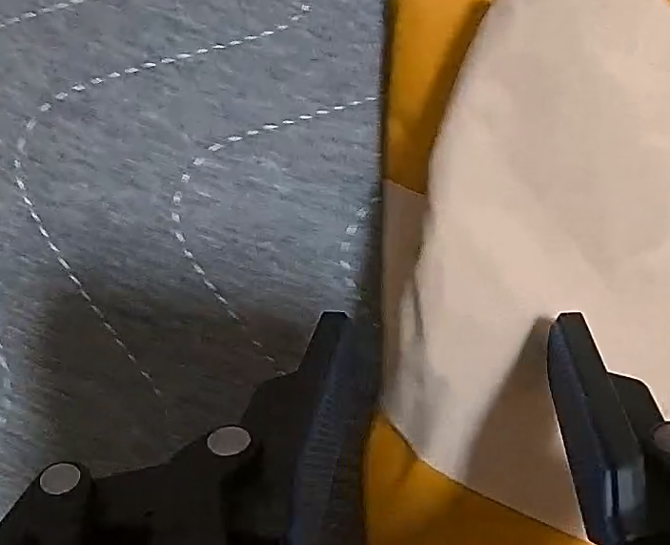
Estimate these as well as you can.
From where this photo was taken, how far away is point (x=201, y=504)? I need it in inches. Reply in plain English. Roughly 3.0 inches.
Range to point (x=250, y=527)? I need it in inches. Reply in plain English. Somewhere near 3.0 inches.
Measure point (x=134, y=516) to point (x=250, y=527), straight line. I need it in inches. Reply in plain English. Best guess: 0.7 inches.
